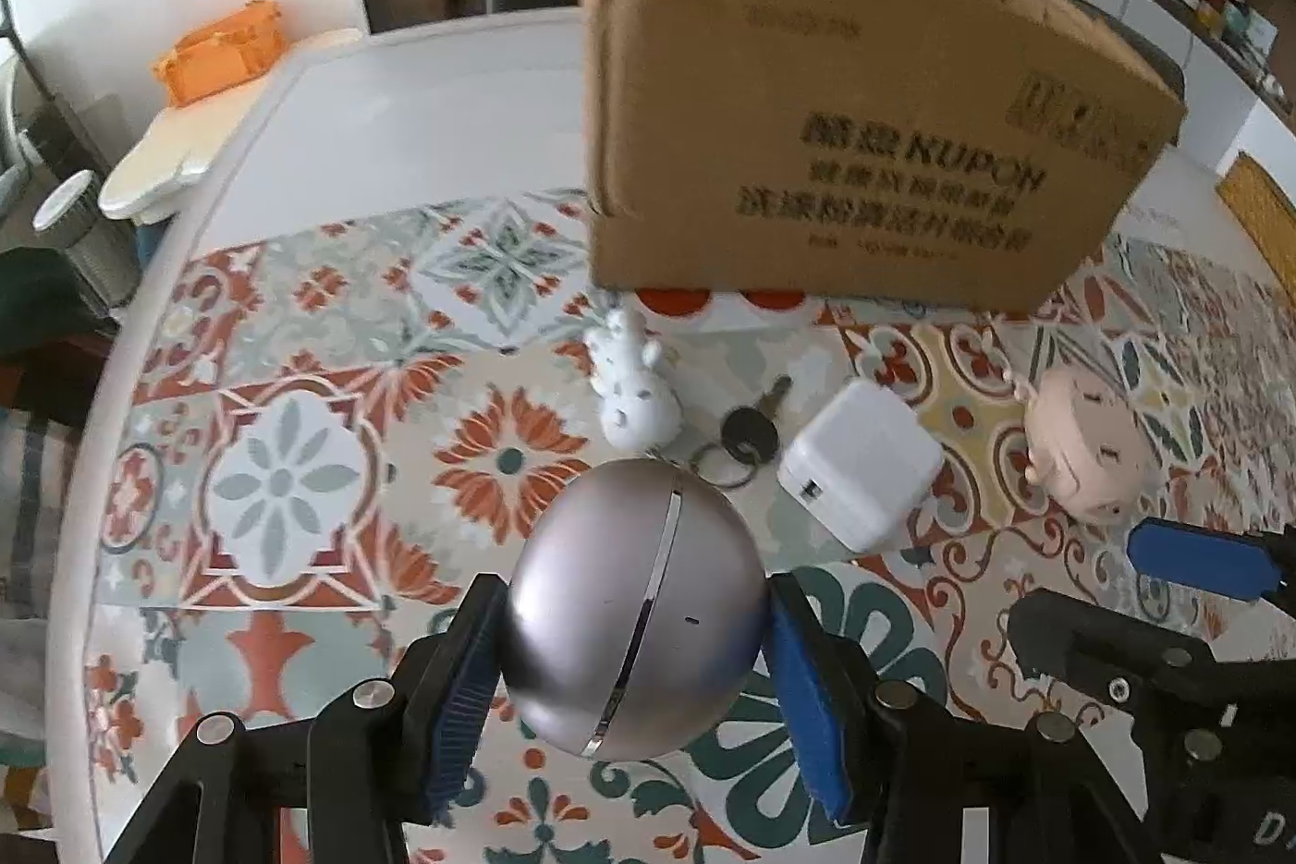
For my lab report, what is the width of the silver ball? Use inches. approx. 1.9 inches
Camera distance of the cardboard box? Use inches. approx. 5.7 inches
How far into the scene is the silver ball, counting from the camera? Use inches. approx. 3.7 inches
